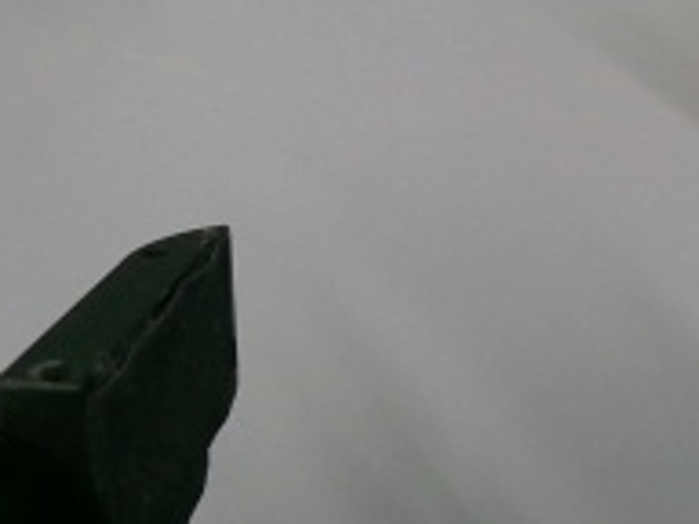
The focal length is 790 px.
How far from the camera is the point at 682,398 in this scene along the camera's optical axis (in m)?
0.17

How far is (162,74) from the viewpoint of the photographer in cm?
24.2

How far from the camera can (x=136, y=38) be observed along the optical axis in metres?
0.25

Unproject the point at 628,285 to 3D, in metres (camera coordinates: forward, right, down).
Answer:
(0.184, 0.067, 0.006)

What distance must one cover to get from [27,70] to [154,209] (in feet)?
0.25

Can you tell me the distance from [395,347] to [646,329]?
5.8 centimetres

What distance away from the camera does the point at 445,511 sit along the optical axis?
0.15 metres

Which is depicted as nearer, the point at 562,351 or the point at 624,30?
the point at 562,351

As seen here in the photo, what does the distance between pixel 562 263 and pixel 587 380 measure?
1.26 inches

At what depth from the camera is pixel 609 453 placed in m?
0.16

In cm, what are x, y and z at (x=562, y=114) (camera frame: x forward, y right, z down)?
(22.0, 6.1, -4.2)

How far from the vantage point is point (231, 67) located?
0.24 m

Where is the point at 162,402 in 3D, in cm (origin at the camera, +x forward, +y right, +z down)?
(8.0, -1.8, 1.3)

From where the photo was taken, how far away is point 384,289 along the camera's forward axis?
0.19 metres

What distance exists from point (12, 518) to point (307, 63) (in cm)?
18.9

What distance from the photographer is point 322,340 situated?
0.18 meters

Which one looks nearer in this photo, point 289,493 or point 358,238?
point 289,493

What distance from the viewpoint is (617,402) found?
166 mm

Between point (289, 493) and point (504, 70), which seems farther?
point (504, 70)

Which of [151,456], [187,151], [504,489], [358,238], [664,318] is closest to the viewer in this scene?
[151,456]

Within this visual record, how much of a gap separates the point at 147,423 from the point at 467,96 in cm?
17.2

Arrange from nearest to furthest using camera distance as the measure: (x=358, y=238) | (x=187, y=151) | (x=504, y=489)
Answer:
(x=504, y=489), (x=358, y=238), (x=187, y=151)
